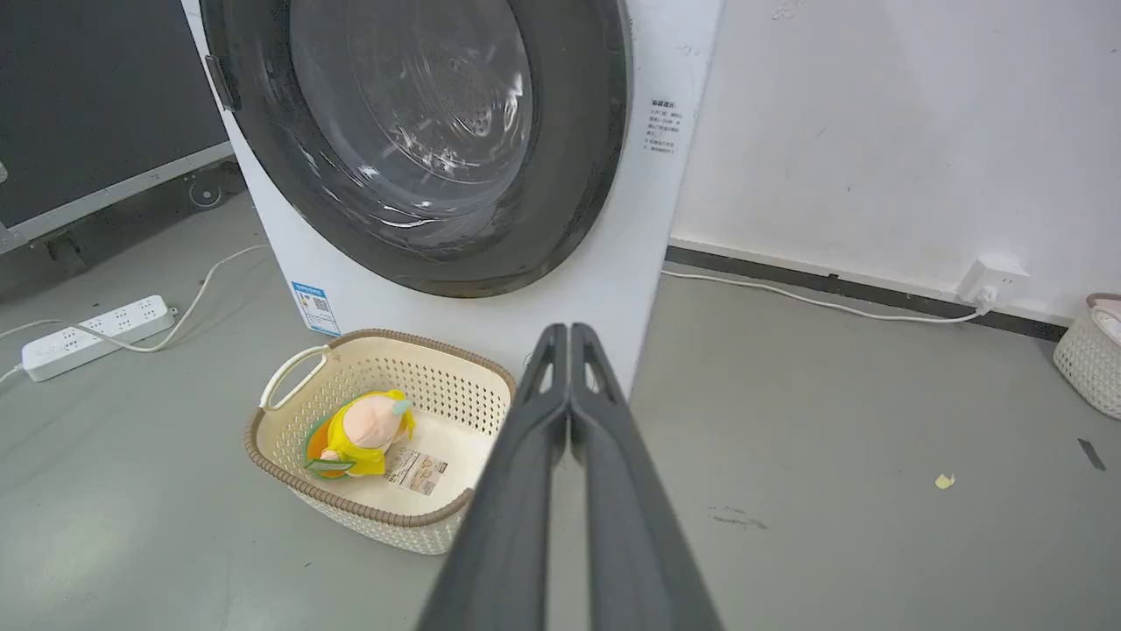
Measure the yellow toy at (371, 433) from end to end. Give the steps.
Actual size ≈ 14.1 cm
Opposite edges: (309, 437), (411, 431)
Size in pixels = √((411 - 309)² + (437 - 431)²) = 102 px
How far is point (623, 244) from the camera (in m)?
0.487
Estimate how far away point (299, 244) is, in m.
0.662
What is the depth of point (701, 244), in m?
1.033
